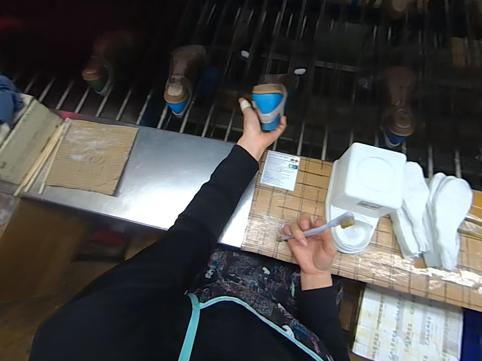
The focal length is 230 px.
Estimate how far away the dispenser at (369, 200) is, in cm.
44.2
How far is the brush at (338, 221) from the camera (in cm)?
41.0
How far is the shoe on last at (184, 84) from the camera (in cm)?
66.3
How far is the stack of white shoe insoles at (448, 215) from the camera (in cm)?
45.5
